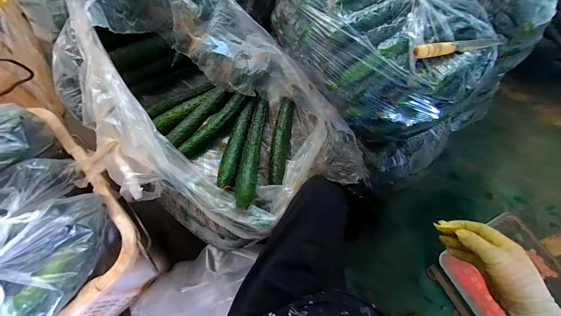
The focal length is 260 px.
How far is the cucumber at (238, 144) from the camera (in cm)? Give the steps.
Opposite edges: (248, 102), (224, 189)
Real size parallel to the image plane ≈ 19.5 cm
Size in the image = √((248 − 224)² + (189 − 102)²) = 90 px
Distance from the camera = focal length × real size ÷ size in the image = 260 × 19.5 ÷ 90 = 56.3 cm
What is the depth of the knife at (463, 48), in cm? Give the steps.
Opposite edges: (413, 52), (502, 40)
Real size parallel to the image plane ≈ 17.9 cm
Size in the image = √((502 − 413)² + (52 − 40)²) = 90 px
Distance from the camera = focal length × real size ÷ size in the image = 260 × 17.9 ÷ 90 = 51.7 cm
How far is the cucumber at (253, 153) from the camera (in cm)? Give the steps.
Opposite edges: (259, 98), (242, 210)
Real size parallel to the image plane ≈ 24.0 cm
Size in the image = √((259 − 242)² + (210 − 98)²) = 113 px
Distance from the camera = focal length × real size ÷ size in the image = 260 × 24.0 ÷ 113 = 55.2 cm
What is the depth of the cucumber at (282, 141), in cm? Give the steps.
Opposite edges: (285, 97), (276, 185)
Real size parallel to the image plane ≈ 20.2 cm
Size in the image = √((285 − 276)² + (185 − 97)²) = 88 px
Distance from the camera = focal length × real size ÷ size in the image = 260 × 20.2 ÷ 88 = 59.7 cm
